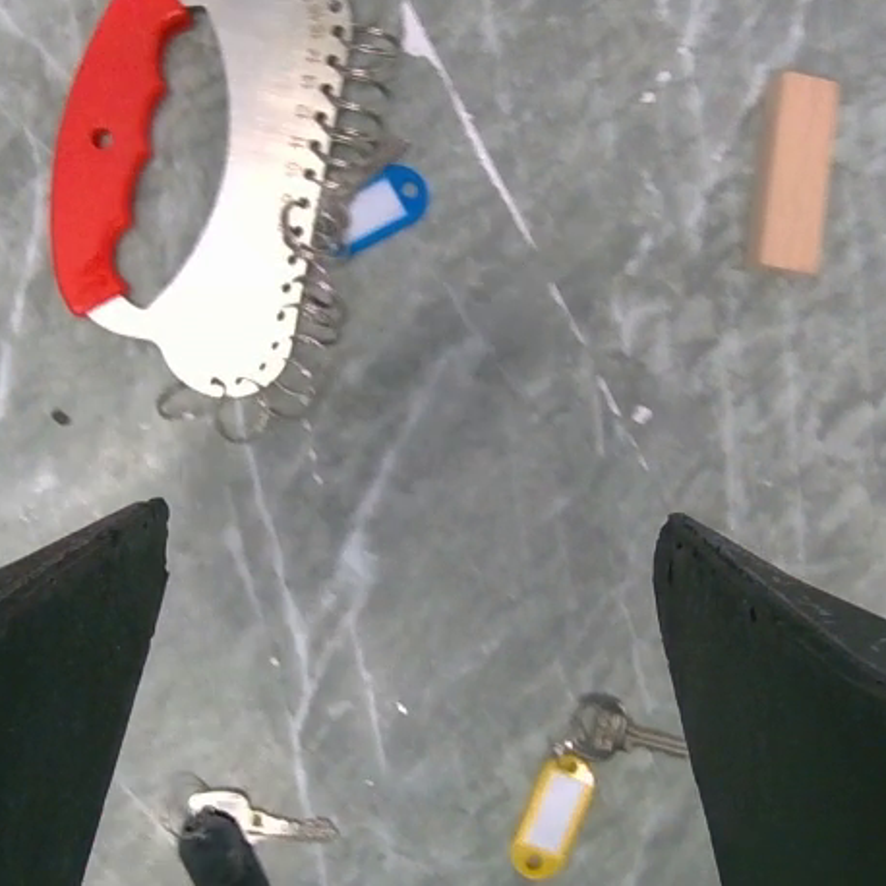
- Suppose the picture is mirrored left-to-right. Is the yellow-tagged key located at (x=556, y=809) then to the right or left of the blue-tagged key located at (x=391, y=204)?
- Left
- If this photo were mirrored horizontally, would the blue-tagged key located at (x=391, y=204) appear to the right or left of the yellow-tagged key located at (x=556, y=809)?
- Right
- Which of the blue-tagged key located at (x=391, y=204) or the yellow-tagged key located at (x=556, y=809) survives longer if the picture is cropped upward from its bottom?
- The blue-tagged key
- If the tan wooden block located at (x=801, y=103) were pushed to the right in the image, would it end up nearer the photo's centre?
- No
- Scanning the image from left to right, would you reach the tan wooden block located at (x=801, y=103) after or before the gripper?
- After
